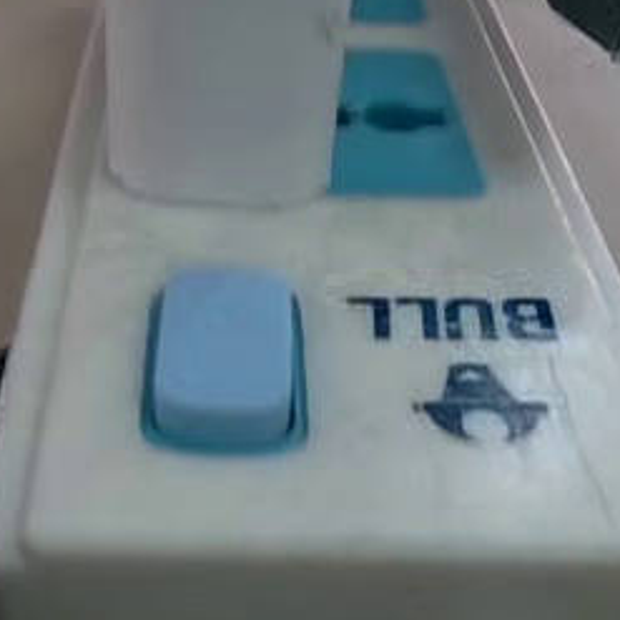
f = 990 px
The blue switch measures 0.5 inches across.
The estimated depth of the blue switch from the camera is 3.2 inches.
